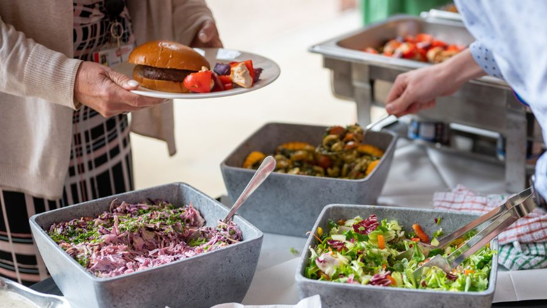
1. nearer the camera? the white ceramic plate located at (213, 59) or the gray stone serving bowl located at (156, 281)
The gray stone serving bowl
